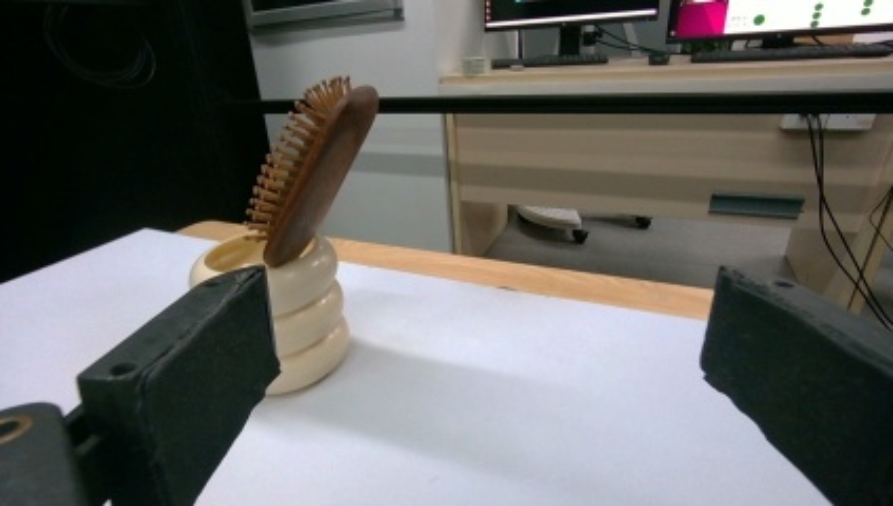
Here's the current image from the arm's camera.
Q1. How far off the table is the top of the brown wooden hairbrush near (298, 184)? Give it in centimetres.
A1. 20.3 cm

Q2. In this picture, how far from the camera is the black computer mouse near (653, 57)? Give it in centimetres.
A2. 128.8 cm

